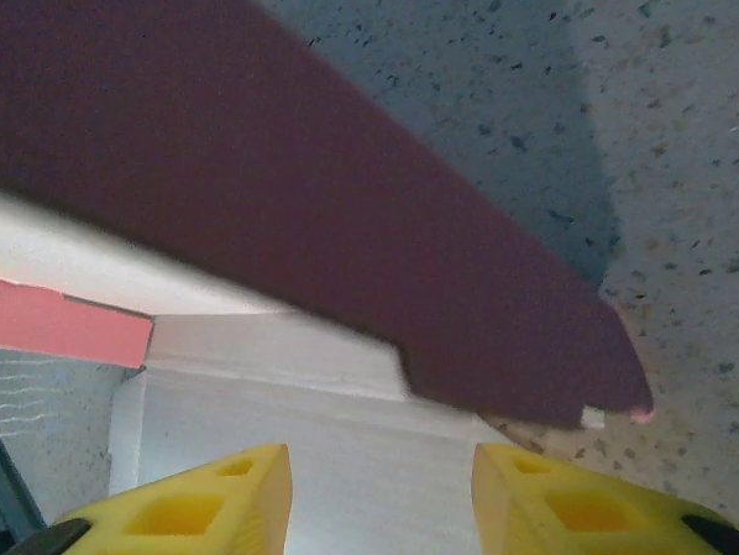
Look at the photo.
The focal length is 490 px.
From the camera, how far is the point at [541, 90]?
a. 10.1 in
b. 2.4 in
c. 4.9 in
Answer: c
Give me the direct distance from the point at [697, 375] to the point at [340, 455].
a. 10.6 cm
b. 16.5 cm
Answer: a
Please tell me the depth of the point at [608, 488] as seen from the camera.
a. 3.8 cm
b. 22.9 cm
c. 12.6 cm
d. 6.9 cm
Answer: d
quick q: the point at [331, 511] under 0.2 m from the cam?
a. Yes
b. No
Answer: a
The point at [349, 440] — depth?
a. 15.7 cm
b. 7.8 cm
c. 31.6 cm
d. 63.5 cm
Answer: a
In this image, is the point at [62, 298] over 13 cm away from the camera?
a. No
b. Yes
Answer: b
